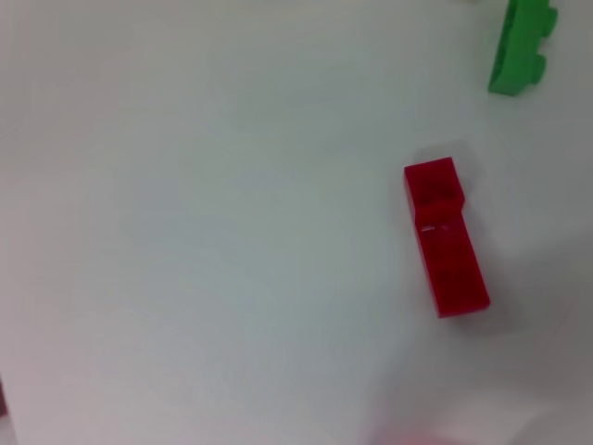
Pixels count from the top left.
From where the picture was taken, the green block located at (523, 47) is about 175mm away.
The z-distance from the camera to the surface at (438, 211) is 179mm.
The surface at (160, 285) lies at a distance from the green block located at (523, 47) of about 141mm.
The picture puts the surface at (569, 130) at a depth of 188mm.
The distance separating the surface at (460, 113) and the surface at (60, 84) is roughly 140mm.
